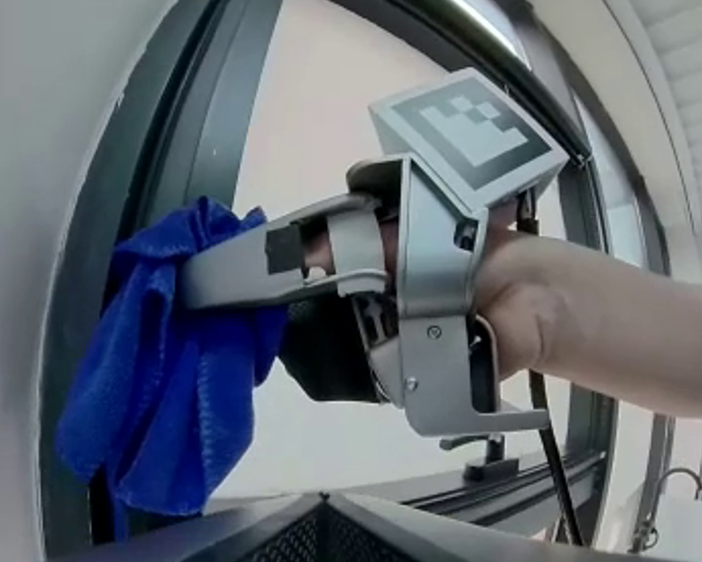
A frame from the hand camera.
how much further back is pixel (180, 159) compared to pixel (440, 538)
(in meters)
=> 0.14 m
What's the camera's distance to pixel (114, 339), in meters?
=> 0.11 m
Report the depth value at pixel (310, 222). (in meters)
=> 0.13 m
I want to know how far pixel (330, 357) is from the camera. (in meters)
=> 0.16 m
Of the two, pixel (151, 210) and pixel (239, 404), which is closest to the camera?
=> pixel (239, 404)
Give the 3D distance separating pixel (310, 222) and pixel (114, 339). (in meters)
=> 0.10 m
